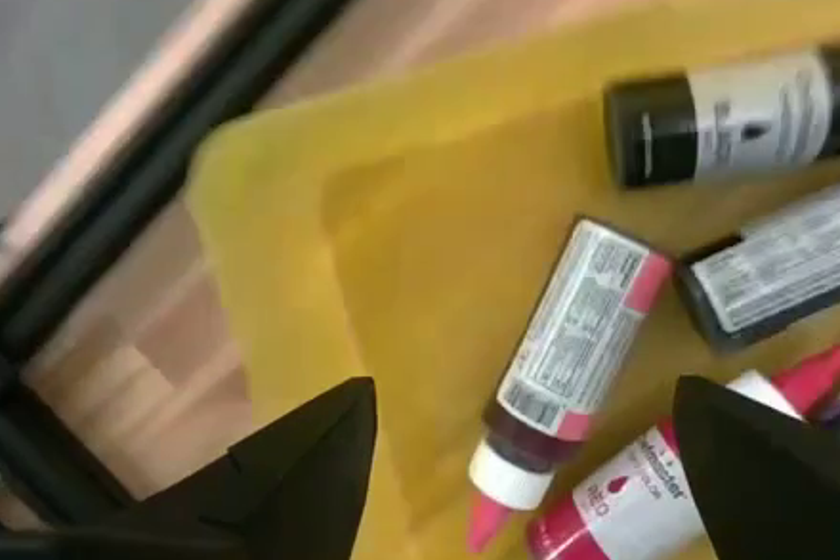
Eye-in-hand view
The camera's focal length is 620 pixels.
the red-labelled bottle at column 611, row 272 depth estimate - 18 cm
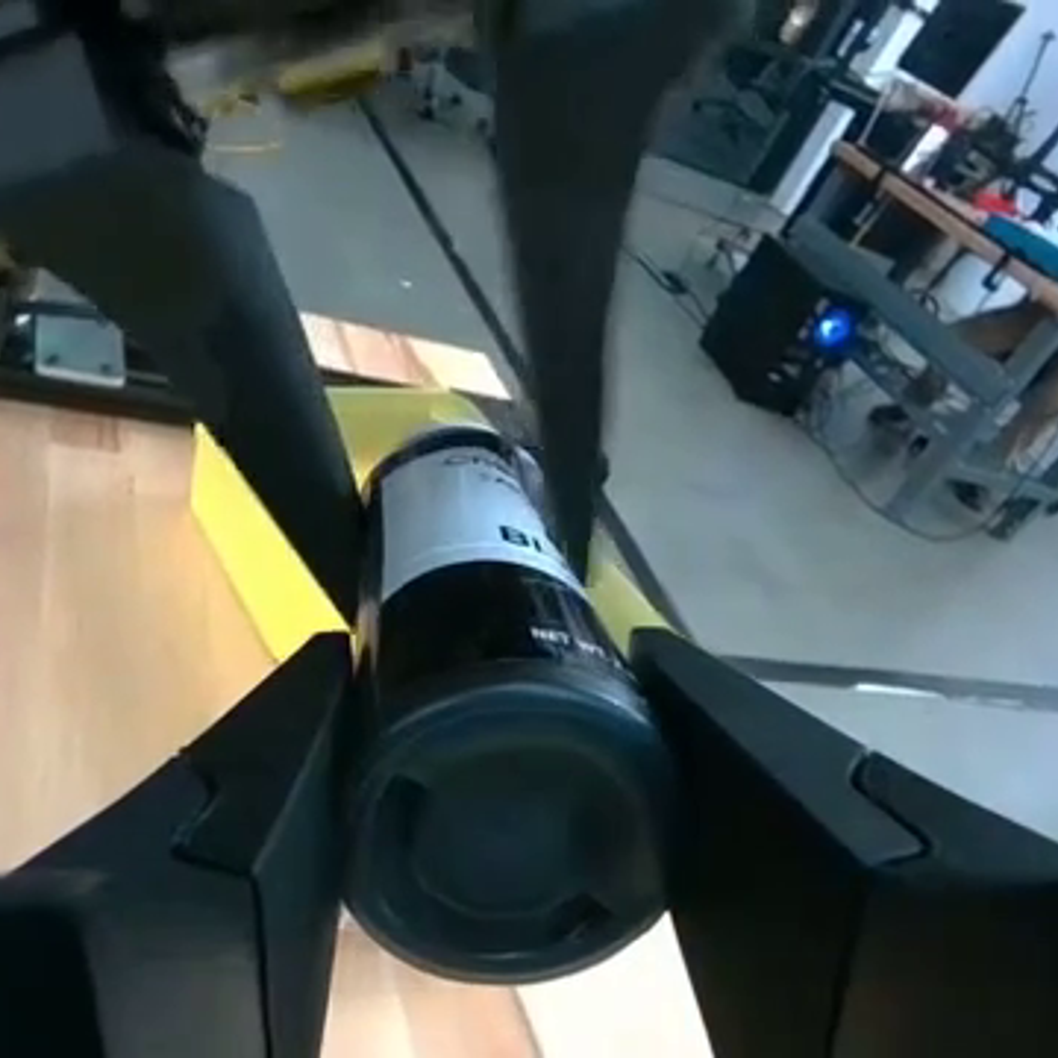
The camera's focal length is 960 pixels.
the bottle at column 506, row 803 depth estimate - 8 cm
